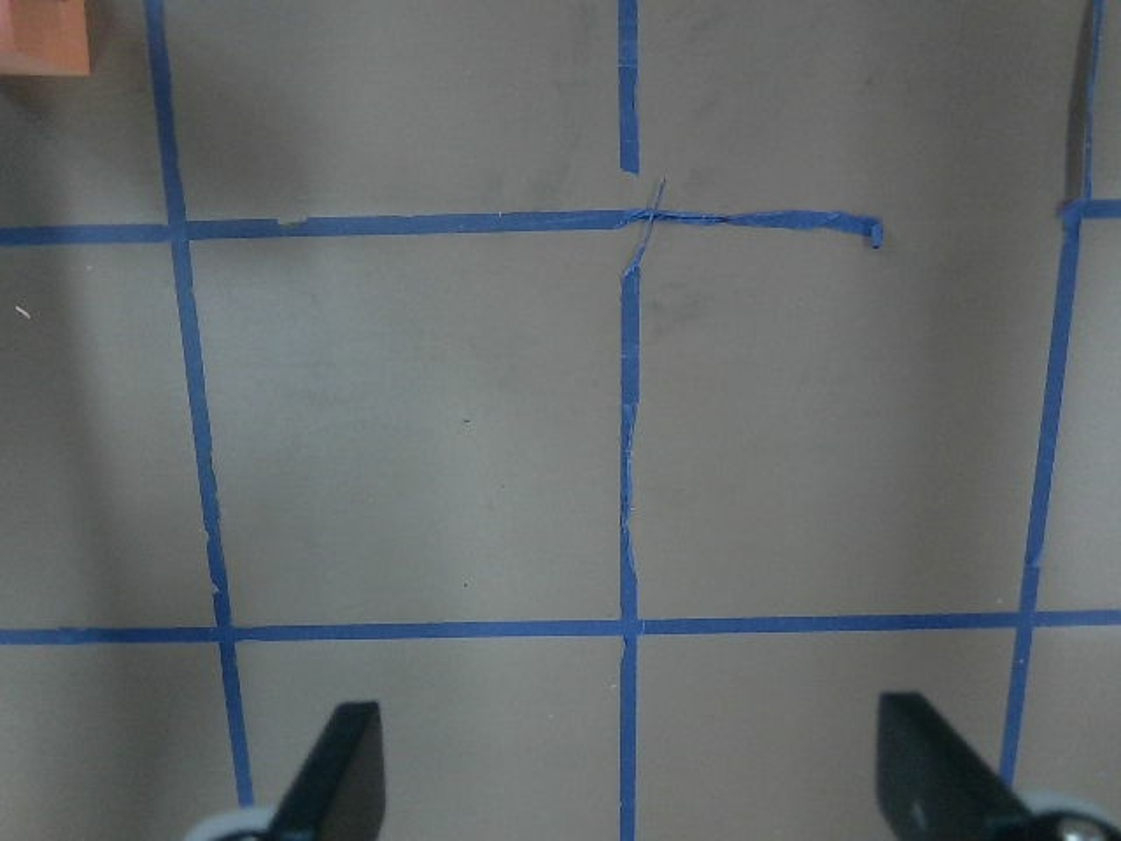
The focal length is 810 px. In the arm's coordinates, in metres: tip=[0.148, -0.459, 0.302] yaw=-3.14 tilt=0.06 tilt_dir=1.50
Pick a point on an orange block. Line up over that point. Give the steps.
Orange block: pixel (44, 42)
Spot straight below the gripper: (591, 437)
Gap right in the picture ~ -0.260 m
Gap up in the picture ~ 0.207 m
Picture right, in the arm's axes = (cos(yaw), sin(yaw)) = (cos(-3.14), sin(-3.14)) = (-1.000, -0.002)
Picture up, in the arm's axes = (-sin(yaw), cos(yaw)) = (0.002, -1.000)
Move = gap right * picture right + gap up * picture up = -0.260 * (-1.000, -0.002) + 0.207 * (0.002, -1.000) = (0.260, -0.206) m
Goal = tip + move = (0.148, -0.459) + (0.260, -0.206) = (0.408, -0.665) m
Distance to move = sqrt(0.260**2 + (-0.206)**2) = 0.332 m
Already lined up (within 0.02 m)? 0.332 >= 0.02, so no
